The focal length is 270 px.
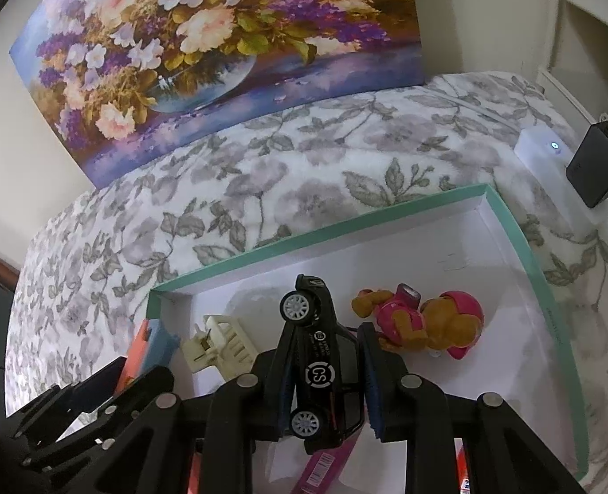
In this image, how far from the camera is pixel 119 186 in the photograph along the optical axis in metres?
0.39

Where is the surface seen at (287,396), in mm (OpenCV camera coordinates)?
(-6, 47, 77)

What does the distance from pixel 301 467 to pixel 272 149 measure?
301 mm

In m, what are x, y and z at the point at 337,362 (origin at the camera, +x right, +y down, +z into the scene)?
(0.011, 0.041, 0.090)

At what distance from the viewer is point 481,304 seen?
156mm

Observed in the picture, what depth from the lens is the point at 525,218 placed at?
17.1 centimetres

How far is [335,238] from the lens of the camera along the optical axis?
0.645 ft

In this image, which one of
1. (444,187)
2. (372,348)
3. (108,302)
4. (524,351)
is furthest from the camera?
(108,302)

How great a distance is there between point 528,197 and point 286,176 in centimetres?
23.2

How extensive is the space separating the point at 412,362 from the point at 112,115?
0.49 m

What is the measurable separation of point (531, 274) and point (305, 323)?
6.16 inches

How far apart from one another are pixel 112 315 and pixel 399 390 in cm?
32.1

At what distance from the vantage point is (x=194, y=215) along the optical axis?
278 mm

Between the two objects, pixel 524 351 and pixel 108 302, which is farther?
pixel 108 302

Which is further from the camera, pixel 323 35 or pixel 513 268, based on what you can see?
pixel 323 35

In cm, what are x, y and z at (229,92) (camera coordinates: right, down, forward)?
(-10.0, -20.1, 30.6)

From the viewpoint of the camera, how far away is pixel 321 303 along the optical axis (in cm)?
10.1

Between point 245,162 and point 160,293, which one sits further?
point 245,162

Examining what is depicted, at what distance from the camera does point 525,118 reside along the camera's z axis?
218 millimetres

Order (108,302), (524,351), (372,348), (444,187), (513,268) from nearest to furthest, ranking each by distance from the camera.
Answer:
(372,348)
(524,351)
(513,268)
(444,187)
(108,302)

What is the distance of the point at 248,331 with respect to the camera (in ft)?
0.65

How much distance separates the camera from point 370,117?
27.4 centimetres

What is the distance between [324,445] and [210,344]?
0.10 meters
